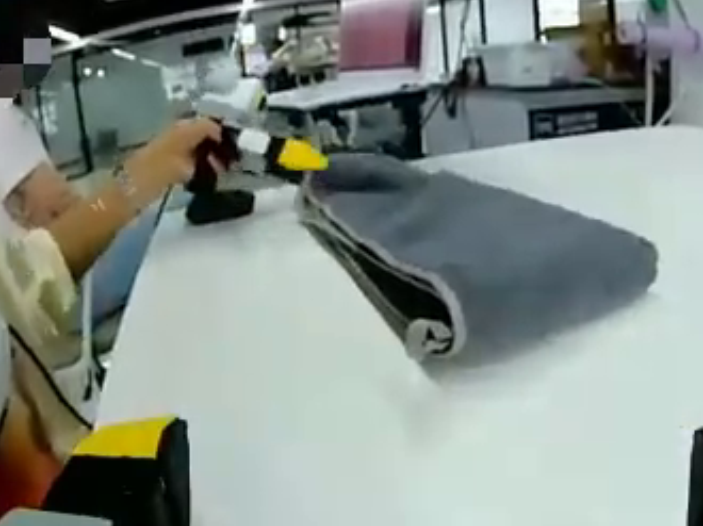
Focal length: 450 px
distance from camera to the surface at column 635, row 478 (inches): 6
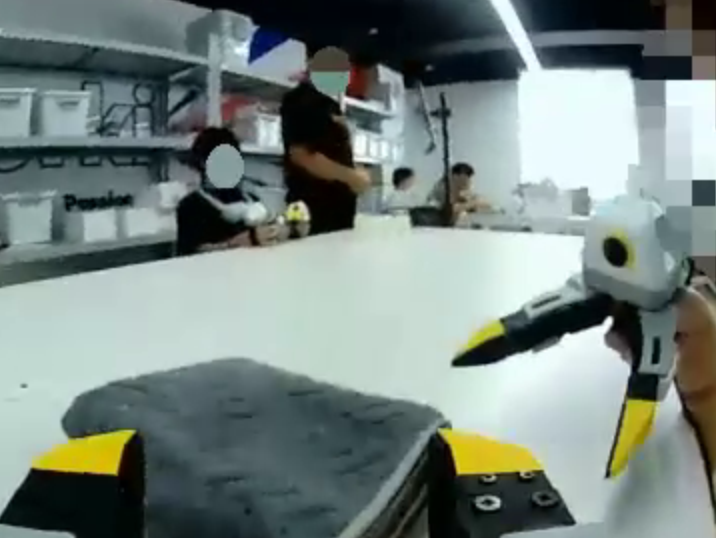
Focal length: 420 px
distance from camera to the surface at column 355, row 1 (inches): 136
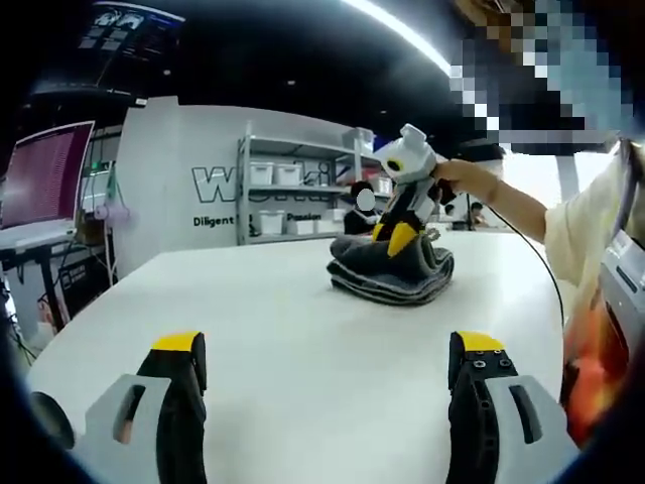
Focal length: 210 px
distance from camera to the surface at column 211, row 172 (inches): 93
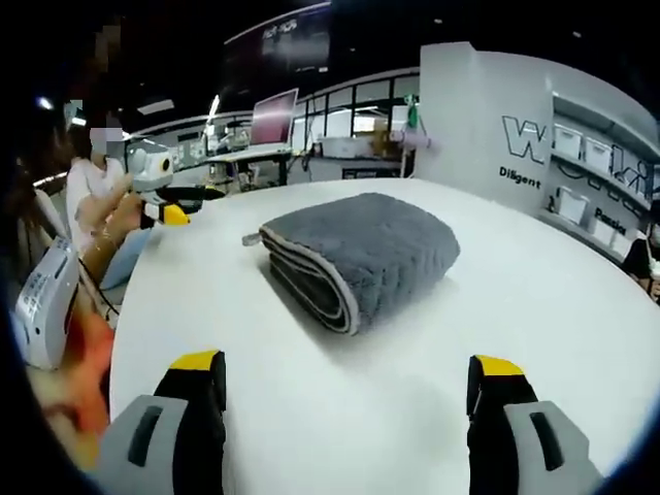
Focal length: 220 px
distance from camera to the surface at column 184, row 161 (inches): 170
